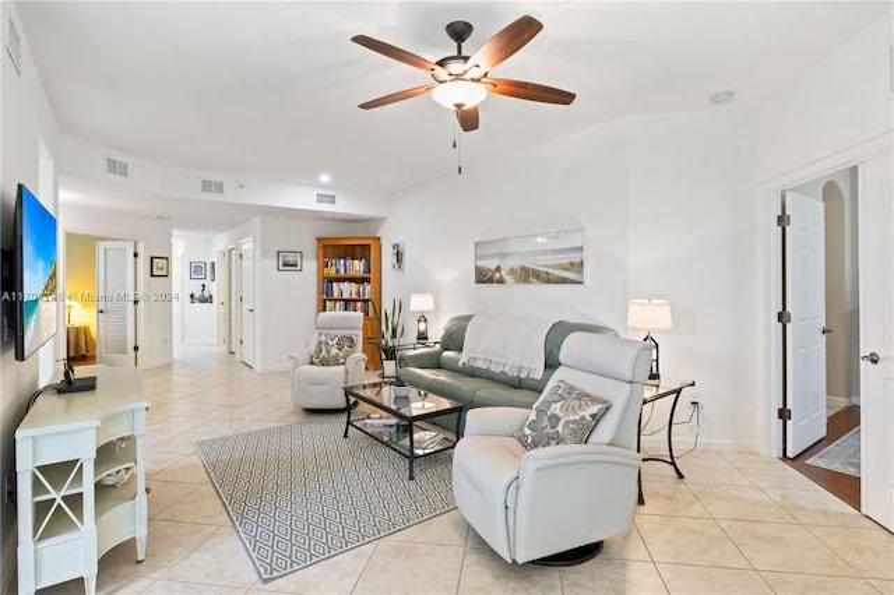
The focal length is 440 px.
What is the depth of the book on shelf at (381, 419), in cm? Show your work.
Opposite edges: (363, 419), (398, 419)
Real size ≈ 27.0 cm
Size in the image = 398 − 363 = 35 px
Distance = focal length × real size ÷ size in the image = 440 × 27.0 ÷ 35 = 339.4 cm
